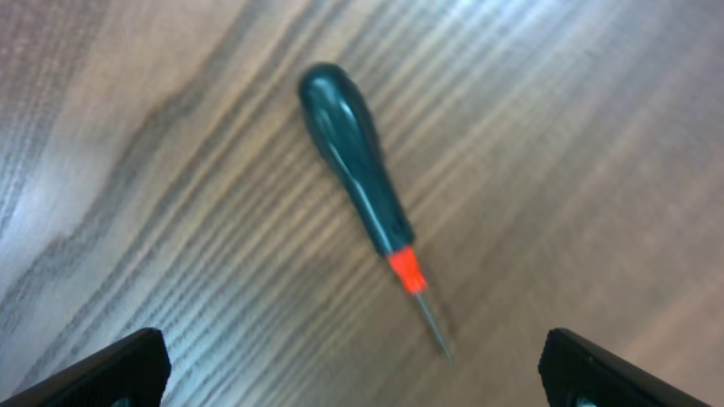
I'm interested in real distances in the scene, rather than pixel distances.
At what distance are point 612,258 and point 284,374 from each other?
168 millimetres

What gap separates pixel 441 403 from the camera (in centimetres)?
20.9

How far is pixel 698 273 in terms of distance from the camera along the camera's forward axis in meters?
0.192

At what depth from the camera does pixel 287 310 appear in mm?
184

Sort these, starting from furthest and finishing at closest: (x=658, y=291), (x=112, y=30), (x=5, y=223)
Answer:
(x=658, y=291) → (x=5, y=223) → (x=112, y=30)

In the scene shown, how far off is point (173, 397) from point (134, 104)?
0.472 feet

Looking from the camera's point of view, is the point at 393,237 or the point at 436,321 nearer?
the point at 393,237

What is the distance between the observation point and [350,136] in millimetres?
139

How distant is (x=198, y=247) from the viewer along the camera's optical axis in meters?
0.171

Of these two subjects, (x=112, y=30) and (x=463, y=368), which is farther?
(x=463, y=368)

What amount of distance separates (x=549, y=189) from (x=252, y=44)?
13.4 centimetres

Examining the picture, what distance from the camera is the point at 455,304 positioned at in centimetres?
18.9

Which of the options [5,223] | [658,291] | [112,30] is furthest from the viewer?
[658,291]

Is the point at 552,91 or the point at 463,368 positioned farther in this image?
the point at 463,368

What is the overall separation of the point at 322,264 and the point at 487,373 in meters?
0.106

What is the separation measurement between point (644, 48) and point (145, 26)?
18.8 centimetres

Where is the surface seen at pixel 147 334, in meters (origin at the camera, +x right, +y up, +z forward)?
(-0.048, -0.029, 0.087)

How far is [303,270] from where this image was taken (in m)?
0.178

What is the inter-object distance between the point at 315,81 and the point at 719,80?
16.2cm

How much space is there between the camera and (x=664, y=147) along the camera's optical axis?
0.555 ft

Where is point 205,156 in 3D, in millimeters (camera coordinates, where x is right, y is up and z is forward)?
(-62, 19, 158)

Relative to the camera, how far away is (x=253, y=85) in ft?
0.493

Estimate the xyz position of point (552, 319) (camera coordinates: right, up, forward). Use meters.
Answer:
(0.094, -0.057, 0.195)
